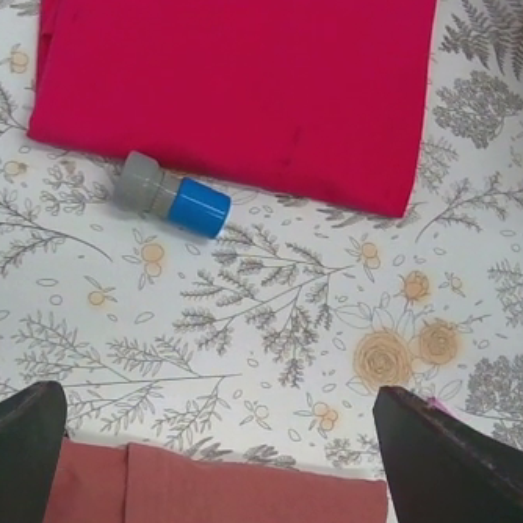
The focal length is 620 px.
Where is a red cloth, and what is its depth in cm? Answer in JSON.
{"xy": [256, 63], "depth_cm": 37.9}
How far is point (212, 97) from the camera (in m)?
0.369
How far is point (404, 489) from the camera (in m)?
0.128
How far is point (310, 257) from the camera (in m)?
0.385
